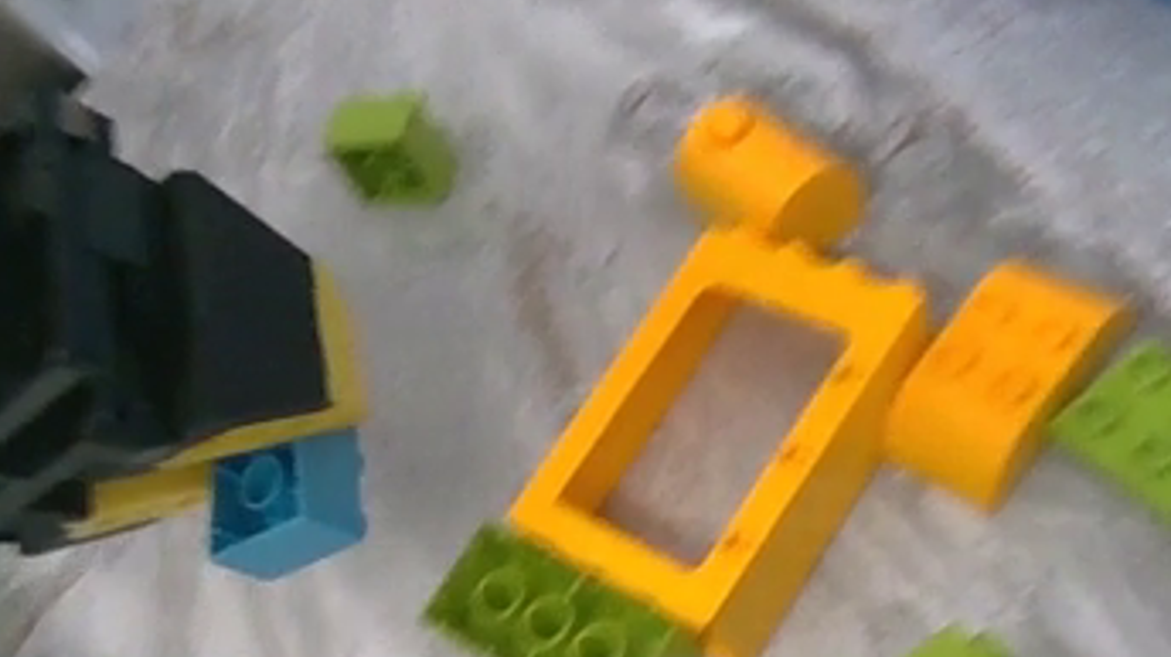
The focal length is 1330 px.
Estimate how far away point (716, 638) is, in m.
0.306
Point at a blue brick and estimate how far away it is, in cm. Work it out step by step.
Pixel: (291, 498)
Edges: (213, 510), (359, 502)
Size in the image = sqrt((359 - 213)^2 + (510 - 502)^2) = 146 px
Physical size: about 3.4 cm
Distance = focal length * physical size / size in the image = 1330 * 3.4 / 146 = 31.0 cm
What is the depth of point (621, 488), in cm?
36.1
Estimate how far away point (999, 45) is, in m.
0.382
